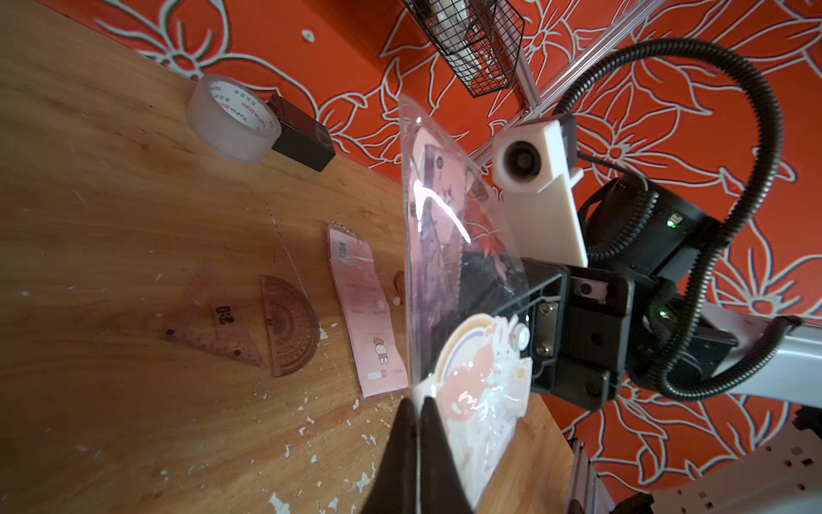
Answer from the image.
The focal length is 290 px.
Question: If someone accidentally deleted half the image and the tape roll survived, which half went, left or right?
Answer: right

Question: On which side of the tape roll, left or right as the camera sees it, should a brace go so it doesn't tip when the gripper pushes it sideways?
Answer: left

